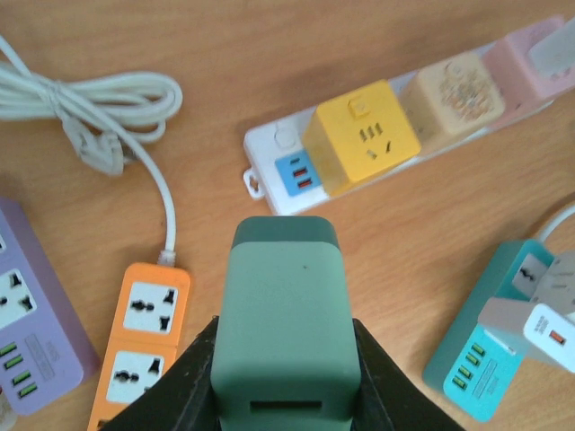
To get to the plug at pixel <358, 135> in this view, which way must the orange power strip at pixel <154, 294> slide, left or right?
right
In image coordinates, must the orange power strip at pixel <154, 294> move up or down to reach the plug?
up
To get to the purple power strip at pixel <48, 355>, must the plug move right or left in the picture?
left
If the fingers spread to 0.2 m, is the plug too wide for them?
No
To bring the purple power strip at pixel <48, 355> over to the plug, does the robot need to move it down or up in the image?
up
